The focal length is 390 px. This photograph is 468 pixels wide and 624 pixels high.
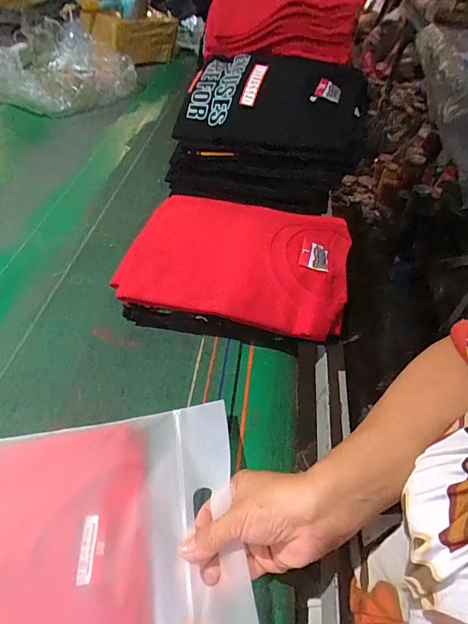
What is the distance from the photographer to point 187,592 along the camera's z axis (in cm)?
30.3

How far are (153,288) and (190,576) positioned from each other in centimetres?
29.1

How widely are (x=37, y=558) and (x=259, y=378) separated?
0.890 feet

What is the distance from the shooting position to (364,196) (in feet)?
8.310

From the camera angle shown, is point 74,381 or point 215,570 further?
point 74,381

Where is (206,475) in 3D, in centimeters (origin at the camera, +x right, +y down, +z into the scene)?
(-2.5, 15.1, 36.4)

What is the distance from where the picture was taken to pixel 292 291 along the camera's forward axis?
473 mm

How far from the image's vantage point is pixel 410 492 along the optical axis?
287 millimetres

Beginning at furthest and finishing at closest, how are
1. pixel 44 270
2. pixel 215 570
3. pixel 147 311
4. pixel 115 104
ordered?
pixel 115 104
pixel 44 270
pixel 147 311
pixel 215 570

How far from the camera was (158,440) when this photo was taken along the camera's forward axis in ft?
1.275

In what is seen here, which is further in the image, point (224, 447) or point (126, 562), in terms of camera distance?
point (224, 447)

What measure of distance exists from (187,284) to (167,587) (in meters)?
0.295

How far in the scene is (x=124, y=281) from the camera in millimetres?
484

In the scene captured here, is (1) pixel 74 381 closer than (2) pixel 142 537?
No

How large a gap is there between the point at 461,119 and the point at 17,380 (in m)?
1.473

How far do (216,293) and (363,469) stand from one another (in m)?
0.246

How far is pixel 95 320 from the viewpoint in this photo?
0.511 m

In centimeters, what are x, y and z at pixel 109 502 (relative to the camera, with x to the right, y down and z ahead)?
(-10.8, 16.6, 34.4)

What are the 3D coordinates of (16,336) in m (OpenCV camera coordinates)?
(-0.269, 0.031, 0.488)

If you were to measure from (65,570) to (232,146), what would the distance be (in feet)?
1.882

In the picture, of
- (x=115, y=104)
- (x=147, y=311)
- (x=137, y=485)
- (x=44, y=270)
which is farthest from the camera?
(x=115, y=104)

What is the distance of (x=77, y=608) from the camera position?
296 mm

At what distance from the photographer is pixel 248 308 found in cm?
46.1
